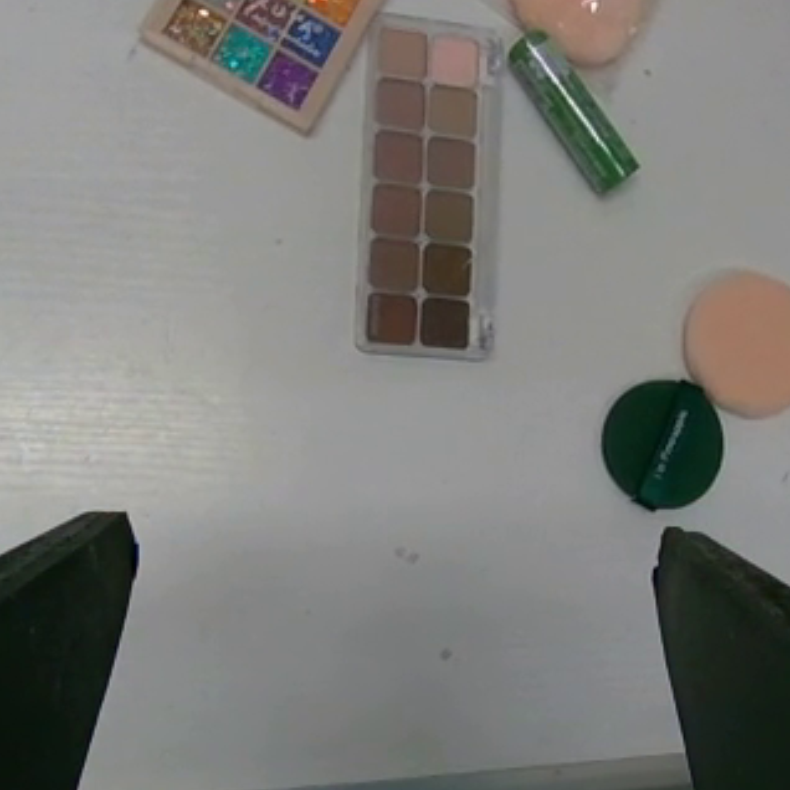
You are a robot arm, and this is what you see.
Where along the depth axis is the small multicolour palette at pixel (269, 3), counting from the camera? Looks like 36.3 centimeters.
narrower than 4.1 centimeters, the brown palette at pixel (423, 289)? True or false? false
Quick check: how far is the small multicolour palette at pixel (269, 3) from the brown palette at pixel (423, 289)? Straight line: 12.1 centimeters.
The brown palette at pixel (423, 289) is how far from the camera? The brown palette at pixel (423, 289) sits about 37.1 centimeters away.
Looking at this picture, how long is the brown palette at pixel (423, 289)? That's around 13.2 centimeters.
